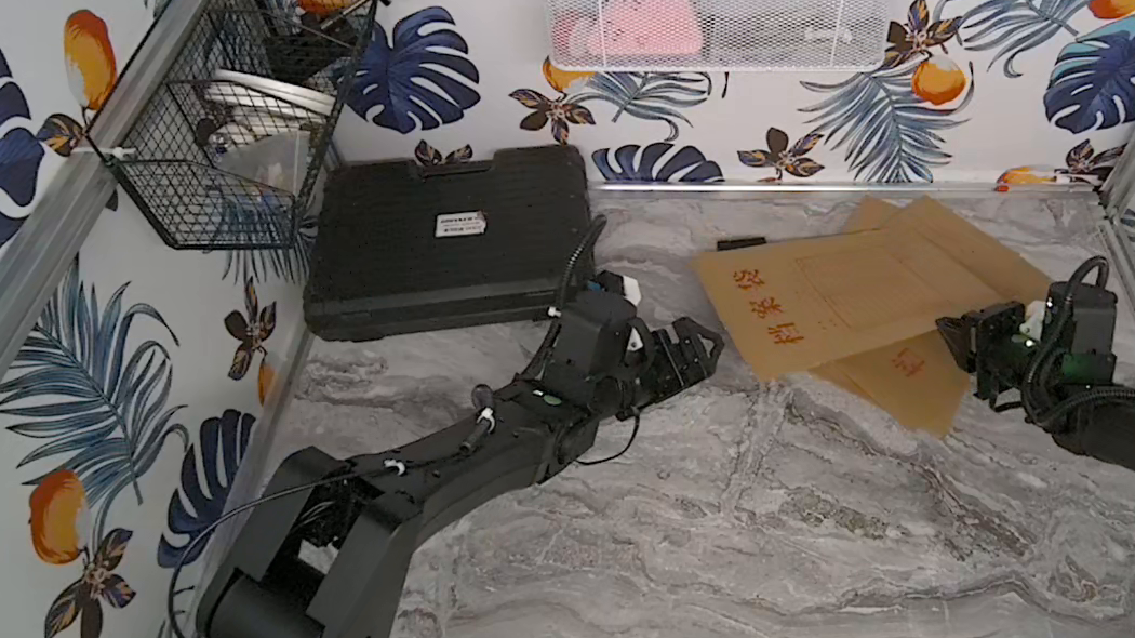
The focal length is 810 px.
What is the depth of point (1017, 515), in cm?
91.8
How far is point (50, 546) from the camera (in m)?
0.694
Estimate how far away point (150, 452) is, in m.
0.836
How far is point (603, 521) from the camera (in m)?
0.914
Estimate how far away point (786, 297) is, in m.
1.023
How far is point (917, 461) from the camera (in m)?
0.964
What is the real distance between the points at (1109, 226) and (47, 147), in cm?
131.7
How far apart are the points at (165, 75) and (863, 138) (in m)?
0.884
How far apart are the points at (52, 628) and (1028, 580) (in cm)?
93.3
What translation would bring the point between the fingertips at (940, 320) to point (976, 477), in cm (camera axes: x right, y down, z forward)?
3.6, 18.3, -2.1
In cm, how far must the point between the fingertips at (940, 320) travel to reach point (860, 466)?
19.9
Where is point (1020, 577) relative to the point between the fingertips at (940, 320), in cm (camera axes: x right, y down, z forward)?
5.7, 27.4, -9.6
